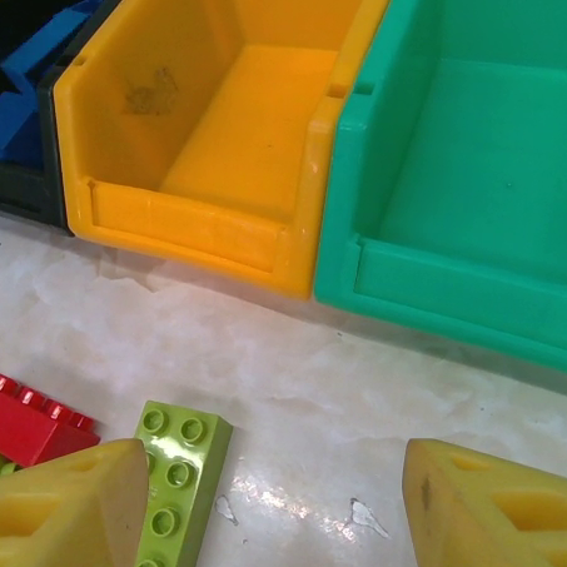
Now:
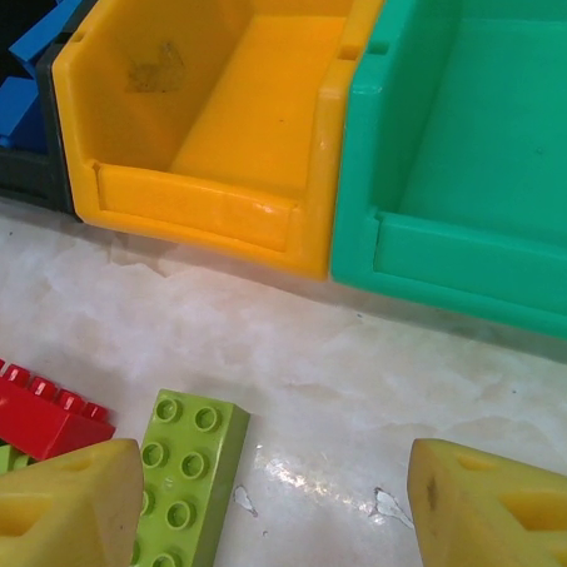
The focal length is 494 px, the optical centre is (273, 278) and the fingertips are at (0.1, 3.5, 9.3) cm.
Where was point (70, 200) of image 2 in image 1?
[64, 215]
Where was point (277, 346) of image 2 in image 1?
[260, 361]
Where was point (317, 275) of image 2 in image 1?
[301, 295]
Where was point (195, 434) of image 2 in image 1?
[181, 445]
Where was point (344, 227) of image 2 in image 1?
[328, 251]
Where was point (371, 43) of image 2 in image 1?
[358, 83]
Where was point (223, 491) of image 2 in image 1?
[206, 500]
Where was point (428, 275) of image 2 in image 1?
[405, 298]
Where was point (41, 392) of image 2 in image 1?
[29, 401]
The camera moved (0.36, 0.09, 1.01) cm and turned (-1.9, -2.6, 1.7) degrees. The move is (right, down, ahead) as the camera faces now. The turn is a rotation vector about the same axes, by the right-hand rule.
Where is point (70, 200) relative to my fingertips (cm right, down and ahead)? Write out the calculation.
In image 1: (64, 215)
Lens distortion: small
Without the rotation = (64, 215) rotated by (1.9, 2.6, -1.7) degrees = (87, 205)
Shift in x = 87 - 70 = 17 px
Pixels from centre = 87 - 273 = -186 px
Depth = (focal length · move right - pixels from centre · move ahead) / shift = (494 · 0.36 - (-186) · 1.01) / 17 = (177.84 - (-187.86)) / 17 = 365.7 / 17 = 21.5 cm
Right of the camera = (x - centre x) · depth / focal length = (70 - 273) · 21.5 / 494 = -8.8 cm
Down from the camera = (y - centre y) · depth / focal length = (200 - 278) · 21.5 / 494 = -3.4 cm
Offset = (right, down, depth) - fingertips = (-8.8, -3.4, 21.5) - (0.1, 3.5, 9.3) = (-8.9, -6.9, 12.2) cm
Between the fingers? no
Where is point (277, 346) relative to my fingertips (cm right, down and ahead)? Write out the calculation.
In image 1: (260, 361)
Lens distortion: small
Without the rotation = (260, 361) rotated by (1.9, 2.6, -1.7) degrees = (285, 344)
Shift in x = 285 - 277 = 8 px, too small to triangulate
Depth by eye ≈ 20.3 cm
Right of the camera = (x - centre x) · depth / focal length = (277 - 273) · 20.3 / 494 = 0.2 cm
Down from the camera = (y - centre y) · depth / focal length = (346 - 278) · 20.3 / 494 = 2.8 cm
Offset = (right, down, depth) - fingertips = (0.2, 2.8, 20.3) - (0.1, 3.5, 9.3) = (0.1, -0.7, 11.0) cm
Between the fingers? no
